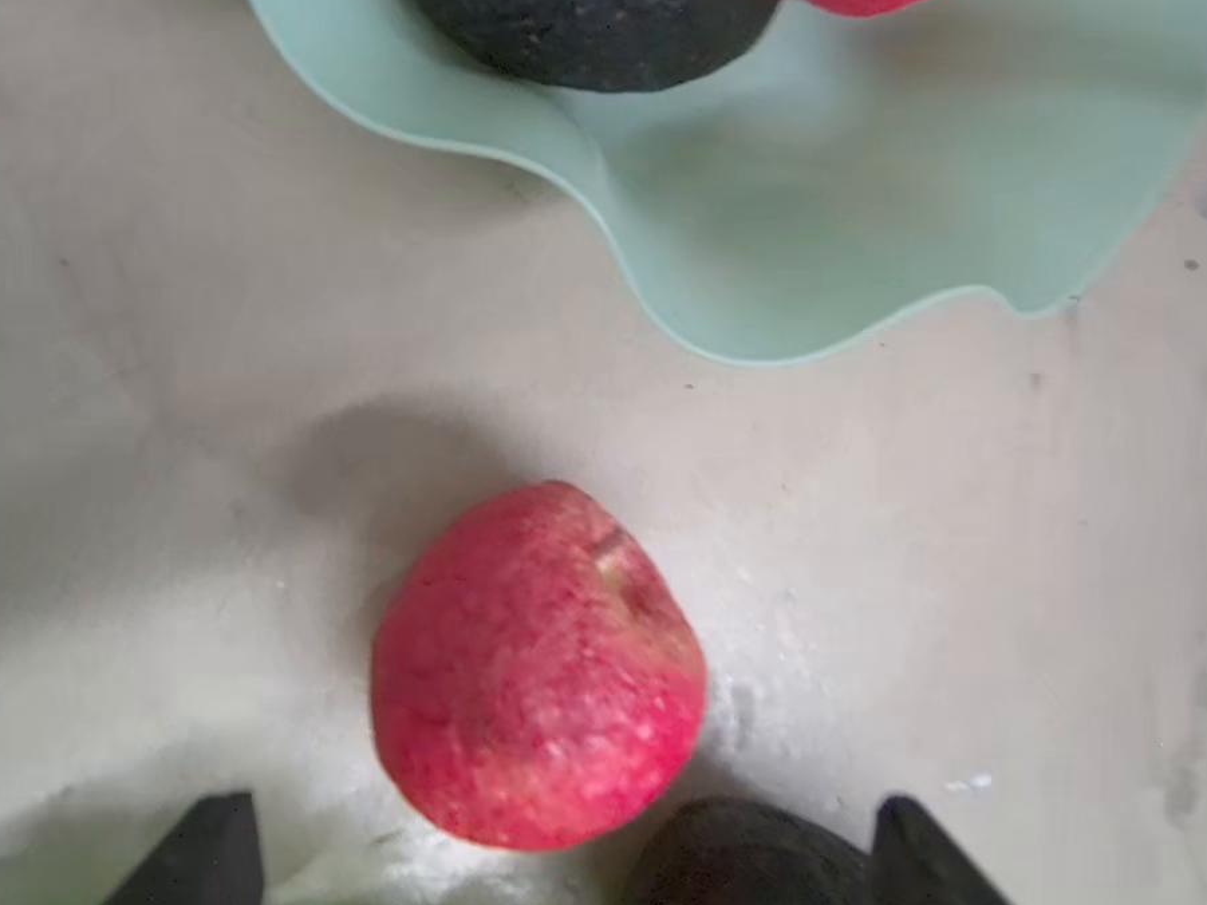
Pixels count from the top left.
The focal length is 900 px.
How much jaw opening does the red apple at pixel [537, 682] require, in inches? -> 2.2
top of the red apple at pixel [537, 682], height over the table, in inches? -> 2.1
